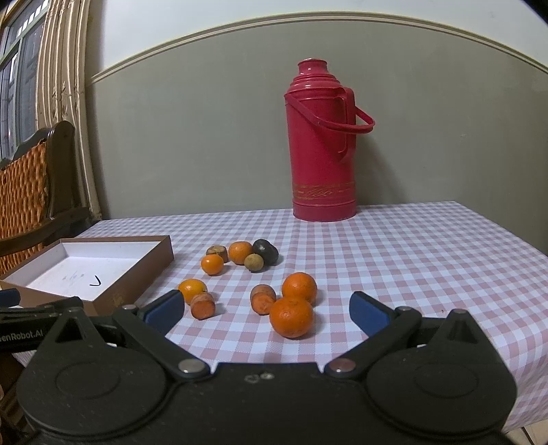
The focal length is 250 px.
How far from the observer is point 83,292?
31.8 cm

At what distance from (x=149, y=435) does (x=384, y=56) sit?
0.77 meters

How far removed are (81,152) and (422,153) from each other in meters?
1.09

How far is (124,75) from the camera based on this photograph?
63.7 cm

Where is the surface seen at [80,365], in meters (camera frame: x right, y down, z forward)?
(-0.048, 0.034, 0.045)

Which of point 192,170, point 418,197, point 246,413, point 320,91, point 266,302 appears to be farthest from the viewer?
point 192,170

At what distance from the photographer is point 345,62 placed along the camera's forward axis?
0.54 m

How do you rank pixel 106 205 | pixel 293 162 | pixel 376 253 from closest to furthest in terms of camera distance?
pixel 376 253
pixel 293 162
pixel 106 205

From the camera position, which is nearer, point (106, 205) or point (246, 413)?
point (246, 413)

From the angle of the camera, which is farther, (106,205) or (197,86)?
(106,205)

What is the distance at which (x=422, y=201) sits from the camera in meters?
0.62

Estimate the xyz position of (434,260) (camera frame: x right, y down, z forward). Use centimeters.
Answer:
(24.8, 4.3, 32.0)

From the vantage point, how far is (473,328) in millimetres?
63

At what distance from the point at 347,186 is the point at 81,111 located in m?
0.90

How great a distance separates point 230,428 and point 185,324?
24.1cm

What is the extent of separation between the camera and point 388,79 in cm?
53.3

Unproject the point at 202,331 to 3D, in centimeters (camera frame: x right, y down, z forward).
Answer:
(-6.8, 10.3, 24.4)

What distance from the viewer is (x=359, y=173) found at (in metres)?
0.63

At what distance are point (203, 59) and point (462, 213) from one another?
80.1 centimetres

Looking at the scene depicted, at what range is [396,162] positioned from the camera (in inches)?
23.65

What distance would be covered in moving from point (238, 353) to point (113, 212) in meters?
0.82

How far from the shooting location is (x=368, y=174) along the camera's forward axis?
2.054 feet

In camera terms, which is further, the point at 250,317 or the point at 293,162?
the point at 293,162
